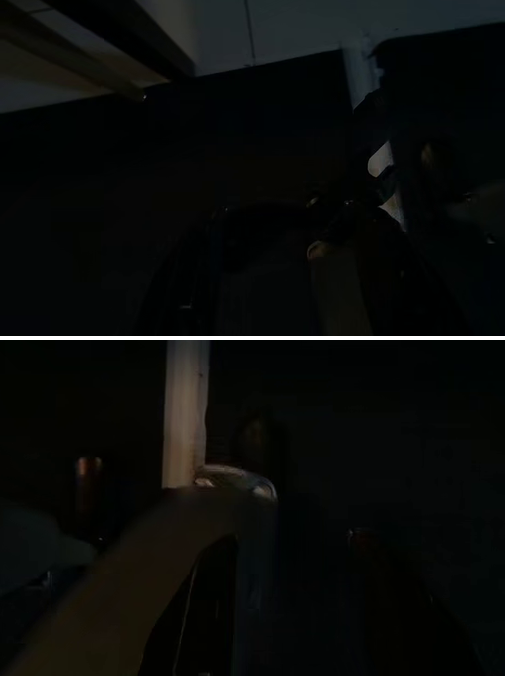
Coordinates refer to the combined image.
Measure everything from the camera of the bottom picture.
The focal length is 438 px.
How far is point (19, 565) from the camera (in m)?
0.375
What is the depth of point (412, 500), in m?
0.642
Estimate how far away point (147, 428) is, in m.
0.635
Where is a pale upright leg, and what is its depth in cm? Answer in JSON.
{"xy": [184, 367], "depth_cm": 61.9}
